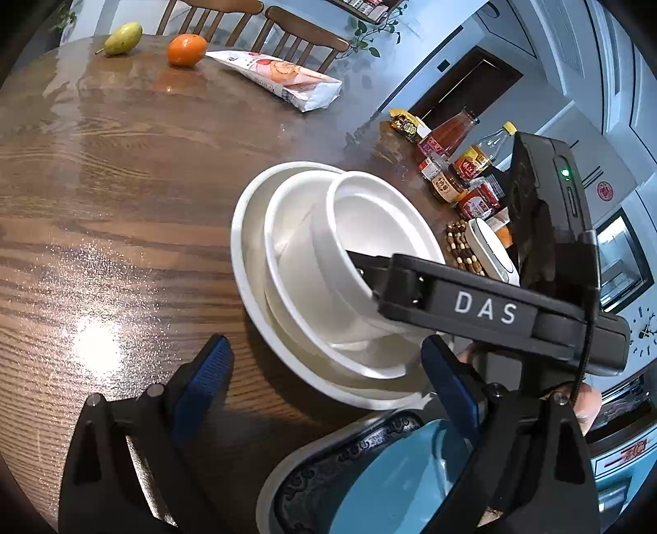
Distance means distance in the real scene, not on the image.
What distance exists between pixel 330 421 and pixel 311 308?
7.5 cm

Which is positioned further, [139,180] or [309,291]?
[139,180]

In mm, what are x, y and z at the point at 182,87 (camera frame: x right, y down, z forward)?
(-175, -214, 203)

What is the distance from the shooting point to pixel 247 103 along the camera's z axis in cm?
25.5

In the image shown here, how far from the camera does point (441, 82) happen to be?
8.188ft

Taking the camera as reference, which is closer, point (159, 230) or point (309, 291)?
point (309, 291)

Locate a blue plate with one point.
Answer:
[369,485]

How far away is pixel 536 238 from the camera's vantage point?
8.4 cm

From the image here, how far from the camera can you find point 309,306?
0.343 ft

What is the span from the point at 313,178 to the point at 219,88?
0.852 ft

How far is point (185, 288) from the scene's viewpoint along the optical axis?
0.392 feet

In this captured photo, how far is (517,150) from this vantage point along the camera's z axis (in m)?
0.092

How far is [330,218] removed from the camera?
89 millimetres

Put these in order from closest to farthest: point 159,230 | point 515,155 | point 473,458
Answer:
point 473,458 < point 515,155 < point 159,230

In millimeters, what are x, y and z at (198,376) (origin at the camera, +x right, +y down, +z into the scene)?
(-46, 38, 73)

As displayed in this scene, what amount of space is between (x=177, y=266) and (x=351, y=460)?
14.4 centimetres

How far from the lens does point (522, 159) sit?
88 millimetres

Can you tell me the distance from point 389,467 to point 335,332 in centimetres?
7.0
